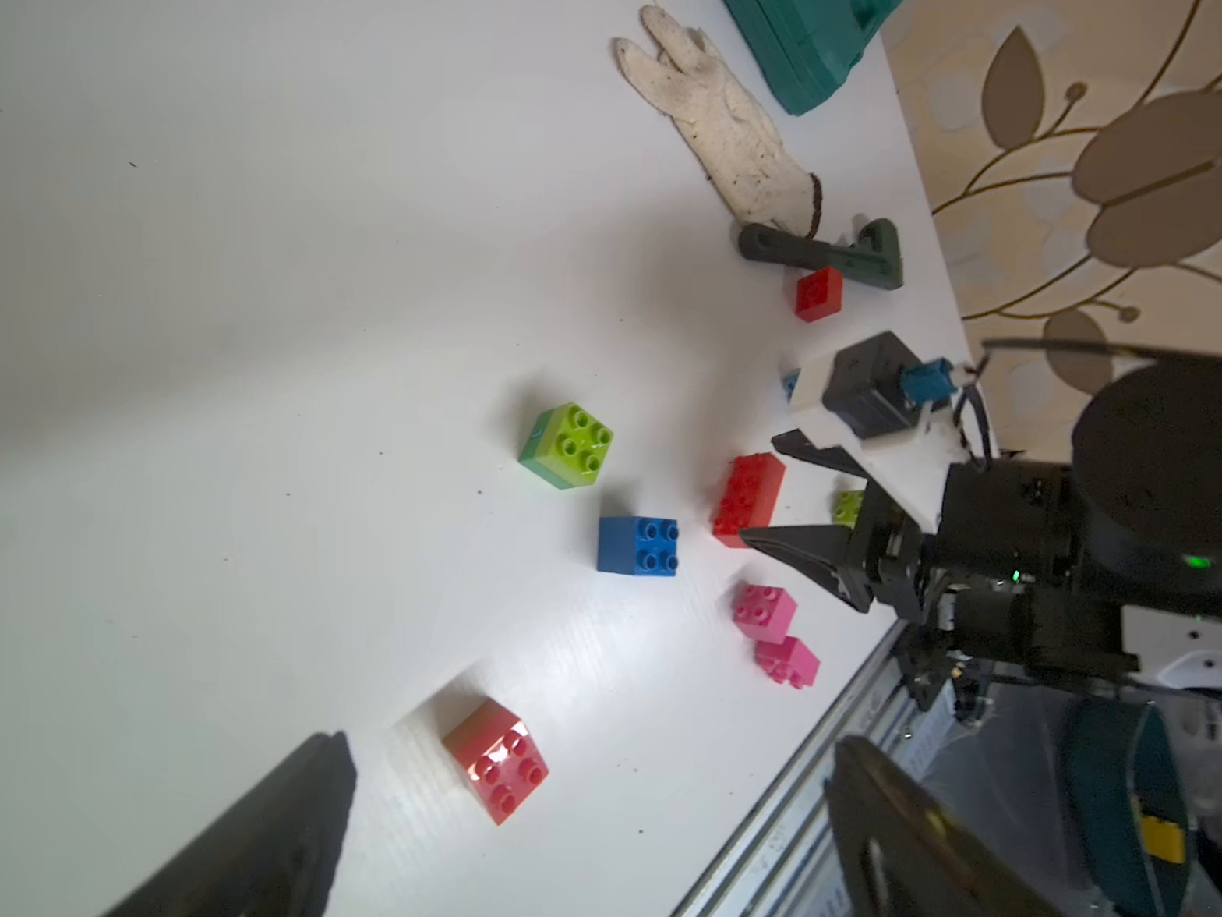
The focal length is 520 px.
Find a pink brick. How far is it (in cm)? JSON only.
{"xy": [787, 660], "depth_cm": 36.7}
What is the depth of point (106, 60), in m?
0.217
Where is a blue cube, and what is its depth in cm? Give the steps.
Location: (636, 540)
Edge pixels: (598, 545), (675, 547)
Span in pixels = sqrt((675 - 598)^2 + (547 - 545)^2) = 77 px
Actual span ≈ 4.6 cm
Depth = focal length * actual span / span in pixels = 520 * 4.6 / 77 = 31.1 cm
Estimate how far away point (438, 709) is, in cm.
26.5
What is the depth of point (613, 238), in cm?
35.4
